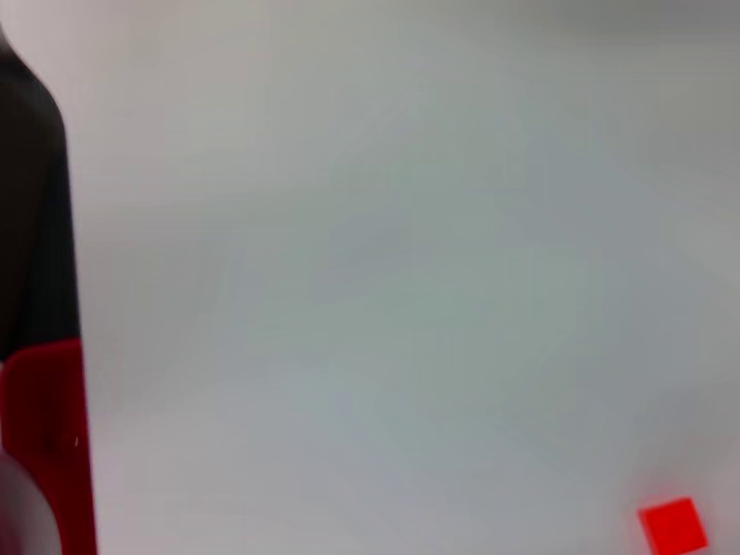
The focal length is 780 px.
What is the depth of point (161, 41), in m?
0.318
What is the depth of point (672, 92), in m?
0.297
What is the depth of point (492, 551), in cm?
26.0
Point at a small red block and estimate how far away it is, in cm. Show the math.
Pixel: (673, 528)
Edge pixels: (647, 537), (699, 519)
Span in pixels = sqrt((699 - 647)**2 + (537 - 519)**2) = 55 px
Actual span ~ 1.8 cm
Depth = focal length * actual span / span in pixels = 780 * 1.8 / 55 = 25.5 cm
